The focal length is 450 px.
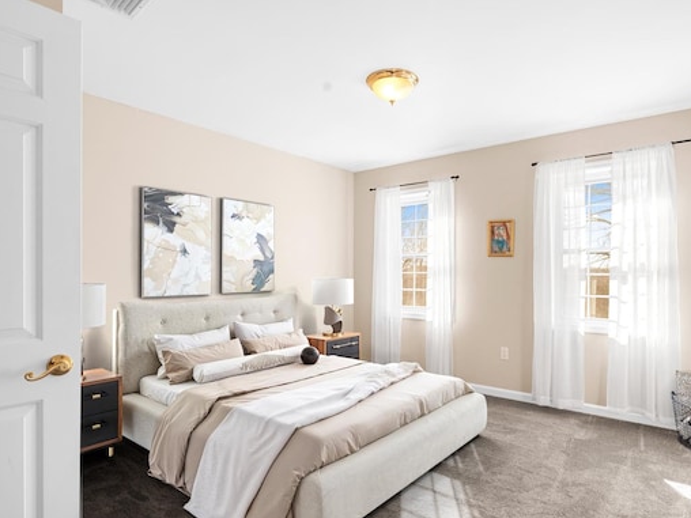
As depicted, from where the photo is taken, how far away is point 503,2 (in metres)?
2.27

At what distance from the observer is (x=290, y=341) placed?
4.26 meters

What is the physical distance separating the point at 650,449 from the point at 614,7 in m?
3.02

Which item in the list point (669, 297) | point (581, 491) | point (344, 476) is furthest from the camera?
point (669, 297)

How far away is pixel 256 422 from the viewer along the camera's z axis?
2470 mm

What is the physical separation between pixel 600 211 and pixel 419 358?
254 cm

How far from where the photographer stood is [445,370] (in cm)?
490

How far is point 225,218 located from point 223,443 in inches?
97.6

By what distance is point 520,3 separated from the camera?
2.28 metres

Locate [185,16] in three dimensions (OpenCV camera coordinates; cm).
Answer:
(-86, -132, 253)

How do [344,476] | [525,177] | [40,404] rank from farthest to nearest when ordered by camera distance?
[525,177] → [344,476] → [40,404]

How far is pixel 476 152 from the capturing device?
482 cm

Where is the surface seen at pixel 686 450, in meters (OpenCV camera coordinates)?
(2.53, 1.42, 3.12)

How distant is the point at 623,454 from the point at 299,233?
380 centimetres

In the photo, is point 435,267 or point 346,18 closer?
point 346,18

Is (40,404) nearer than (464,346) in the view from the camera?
Yes

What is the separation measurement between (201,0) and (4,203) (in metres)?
1.47

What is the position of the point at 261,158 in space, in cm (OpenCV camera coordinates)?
(-88, -107, 489)

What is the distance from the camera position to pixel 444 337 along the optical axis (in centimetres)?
493

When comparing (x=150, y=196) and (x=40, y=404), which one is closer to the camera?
(x=40, y=404)

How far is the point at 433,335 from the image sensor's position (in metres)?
5.02

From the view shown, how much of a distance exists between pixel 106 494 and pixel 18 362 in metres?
1.64

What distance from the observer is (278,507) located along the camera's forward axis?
6.96ft
